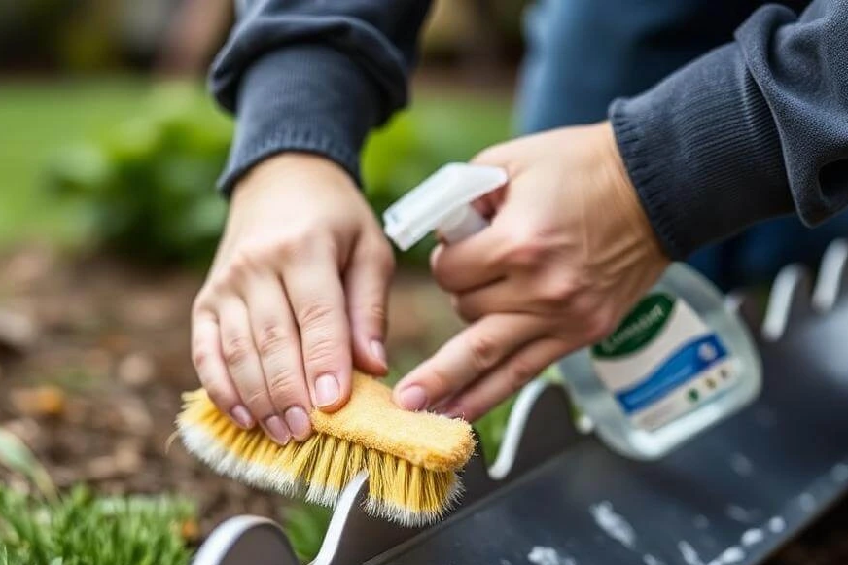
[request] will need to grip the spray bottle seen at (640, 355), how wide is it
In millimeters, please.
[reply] Best guess: 94 millimeters.
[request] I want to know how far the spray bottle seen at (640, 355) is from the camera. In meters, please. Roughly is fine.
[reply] 0.87 meters, roughly.
